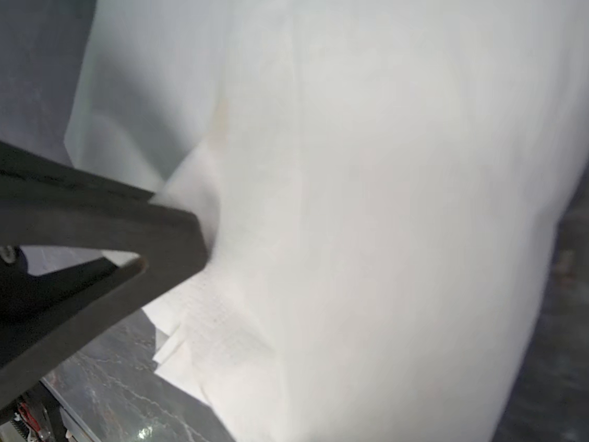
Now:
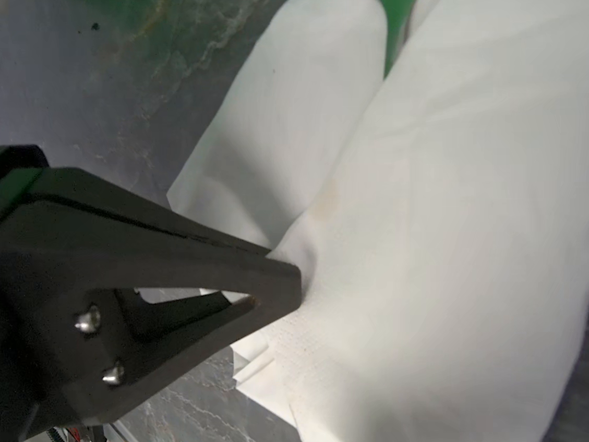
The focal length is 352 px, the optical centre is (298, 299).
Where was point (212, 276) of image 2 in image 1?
[65, 229]
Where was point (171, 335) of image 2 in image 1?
[48, 312]
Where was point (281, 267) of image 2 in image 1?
[169, 215]
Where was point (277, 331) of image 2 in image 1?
[186, 299]
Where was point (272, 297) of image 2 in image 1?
[162, 256]
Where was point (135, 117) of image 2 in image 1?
[19, 48]
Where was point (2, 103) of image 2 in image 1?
out of view
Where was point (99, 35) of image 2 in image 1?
out of view
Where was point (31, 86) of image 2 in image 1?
out of view
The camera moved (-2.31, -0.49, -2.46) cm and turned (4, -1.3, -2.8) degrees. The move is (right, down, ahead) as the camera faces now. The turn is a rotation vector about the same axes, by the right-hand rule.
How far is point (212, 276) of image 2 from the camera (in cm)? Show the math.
Match in image 1: (65, 229)
Lens distortion: small
Corrected for the turn = (65, 229) rotated by (-4, 1.3, 2.8) degrees = (82, 244)
Parallax in x = 82 - 212 = -130 px
Pixels from centre = 82 - 298 = -216 px
Depth = (focal length · move right - pixels from centre · move ahead) / parallax = (352 · (-2.31) - (-216) · (-2.46)) / (-130) = (-813.12 - 531.36) / (-130) = -1344.48 / (-130) = 10.3 cm
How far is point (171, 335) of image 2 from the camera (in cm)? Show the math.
Match in image 1: (48, 312)
Lens distortion: small
Corrected for the turn = (48, 312) rotated by (-4, 1.3, 2.8) degrees = (58, 324)
Parallax in x = 58 - 171 = -113 px
Pixels from centre = 58 - 298 = -240 px
Depth = (focal length · move right - pixels from centre · move ahead) / parallax = (352 · (-2.31) - (-240) · (-2.46)) / (-113) = (-813.12 - 590.4) / (-113) = -1403.52 / (-113) = 12.4 cm
